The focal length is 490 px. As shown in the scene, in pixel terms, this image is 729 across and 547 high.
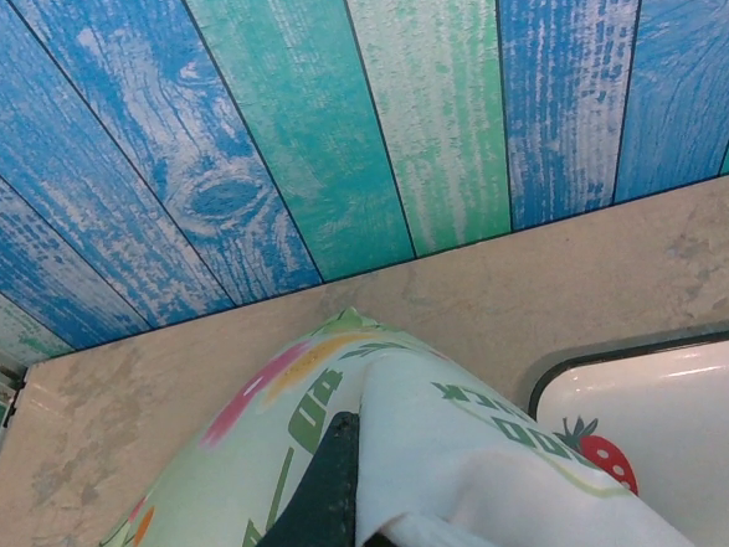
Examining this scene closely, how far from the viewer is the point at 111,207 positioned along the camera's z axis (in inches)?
15.48

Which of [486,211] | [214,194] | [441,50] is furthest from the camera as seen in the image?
[486,211]

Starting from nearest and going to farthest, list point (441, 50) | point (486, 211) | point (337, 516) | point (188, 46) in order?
1. point (337, 516)
2. point (188, 46)
3. point (441, 50)
4. point (486, 211)

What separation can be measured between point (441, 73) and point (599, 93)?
0.127m

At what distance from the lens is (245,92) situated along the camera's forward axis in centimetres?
33.8

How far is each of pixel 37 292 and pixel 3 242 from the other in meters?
0.065

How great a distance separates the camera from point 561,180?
1.397ft

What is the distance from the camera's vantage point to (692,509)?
0.279 meters

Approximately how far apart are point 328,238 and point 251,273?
85mm

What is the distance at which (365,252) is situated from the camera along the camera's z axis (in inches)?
18.25

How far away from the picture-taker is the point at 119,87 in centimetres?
32.4

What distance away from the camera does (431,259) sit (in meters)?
0.447

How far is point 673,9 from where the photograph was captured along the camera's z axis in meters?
0.329

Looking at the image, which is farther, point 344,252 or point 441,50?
point 344,252

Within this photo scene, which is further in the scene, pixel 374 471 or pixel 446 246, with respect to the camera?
pixel 446 246

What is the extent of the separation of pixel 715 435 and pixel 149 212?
0.437 m

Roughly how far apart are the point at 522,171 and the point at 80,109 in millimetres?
344

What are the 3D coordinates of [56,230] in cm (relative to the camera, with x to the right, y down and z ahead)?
(-26.0, -3.7, 40.2)

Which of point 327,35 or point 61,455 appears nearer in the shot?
point 327,35

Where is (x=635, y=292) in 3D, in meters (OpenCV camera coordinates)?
(0.209, 0.014, 0.374)

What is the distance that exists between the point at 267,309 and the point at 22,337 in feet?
0.871

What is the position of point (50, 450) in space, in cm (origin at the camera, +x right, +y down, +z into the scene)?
(-28.0, 15.8, 42.4)

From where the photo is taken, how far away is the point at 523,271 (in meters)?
0.414
